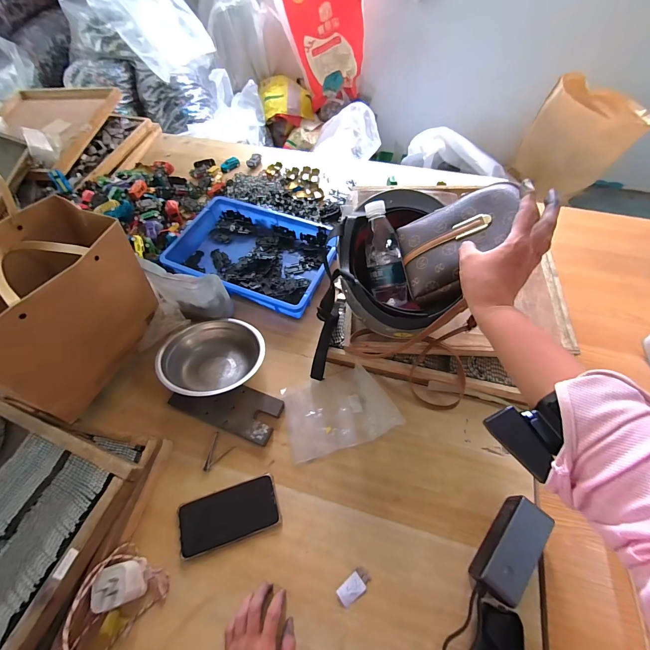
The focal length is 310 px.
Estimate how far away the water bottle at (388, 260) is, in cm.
51.4
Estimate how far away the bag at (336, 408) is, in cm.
55.7
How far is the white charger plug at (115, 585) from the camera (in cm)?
43.3
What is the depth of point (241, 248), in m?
0.72
